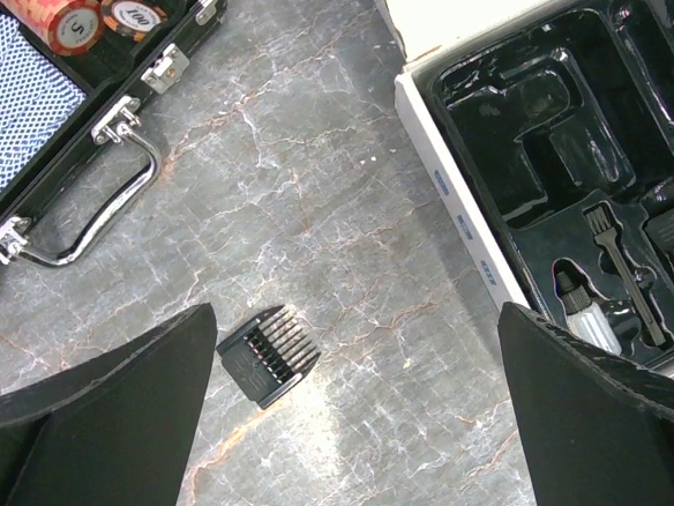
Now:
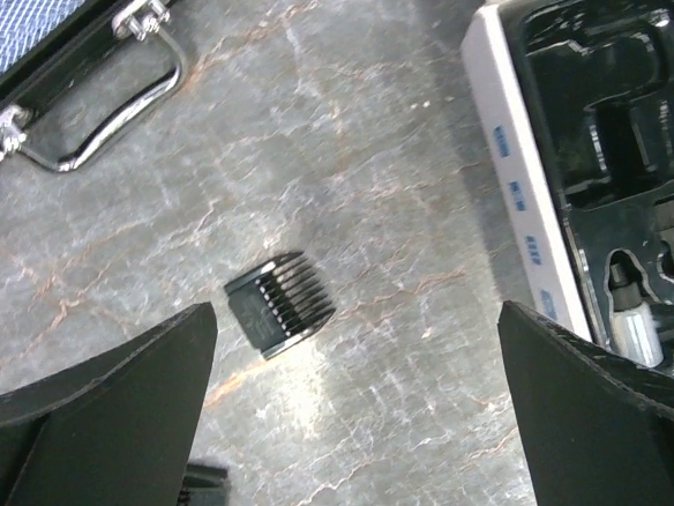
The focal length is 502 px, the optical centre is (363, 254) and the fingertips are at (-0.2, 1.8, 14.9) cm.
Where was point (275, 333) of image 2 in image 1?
[267, 383]
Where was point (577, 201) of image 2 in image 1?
[518, 223]
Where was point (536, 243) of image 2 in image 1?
[487, 266]
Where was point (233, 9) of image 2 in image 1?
[195, 105]
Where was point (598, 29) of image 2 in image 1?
[510, 72]
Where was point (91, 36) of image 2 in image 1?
[74, 147]
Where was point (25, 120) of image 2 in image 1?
[26, 225]
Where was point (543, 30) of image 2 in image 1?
[460, 82]
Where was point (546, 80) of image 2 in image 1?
[474, 122]
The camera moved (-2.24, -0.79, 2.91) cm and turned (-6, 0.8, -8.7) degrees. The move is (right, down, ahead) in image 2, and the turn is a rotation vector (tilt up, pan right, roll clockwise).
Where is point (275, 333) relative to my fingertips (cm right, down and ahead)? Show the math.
Match in image 1: (267, 383)
Lens distortion: small
Corrected for the turn = (267, 383) rotated by (6, -0.8, 8.7) degrees = (247, 313)
Disparity in x = 247 - 275 = -28 px
Pixels from centre = 247 - 363 = -116 px
Depth = (focal length * move right - pixels from centre * move ahead) / disparity = (502 * (-2.24) - (-116) * 2.91) / (-28) = (-1124.48 - (-337.56)) / (-28) = -786.92 / (-28) = 28.1 cm
Right of the camera = (x - centre x) * depth / focal length = (275 - 363) * 28.1 / 502 = -4.9 cm
Down from the camera = (y - centre y) * depth / focal length = (333 - 254) * 28.1 / 502 = 4.4 cm
Offset = (right, down, depth) - fingertips = (-4.9, 4.4, 28.1) - (-0.2, 1.8, 14.9) = (-4.7, 2.6, 13.2) cm
Would closing now pinch that exact spot? no
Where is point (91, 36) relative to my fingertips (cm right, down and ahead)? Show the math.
Match in image 1: (74, 147)
Lens distortion: small
Corrected for the turn = (74, 147) rotated by (6, -0.8, 8.7) degrees = (79, 44)
Disparity in x = 79 - 91 = -12 px
Pixels from centre = 79 - 363 = -284 px
Depth = (focal length * move right - pixels from centre * move ahead) / disparity = (502 * (-2.24) - (-284) * 2.91) / (-12) = (-1124.48 - (-826.44)) / (-12) = -298.04 / (-12) = 24.8 cm
Right of the camera ~ -13.7 cm
Down from the camera ~ -10.9 cm
Offset = (right, down, depth) - fingertips = (-13.7, -10.9, 24.8) - (-0.2, 1.8, 14.9) = (-13.5, -12.7, 9.9) cm
Would closing now pinch that exact spot? no
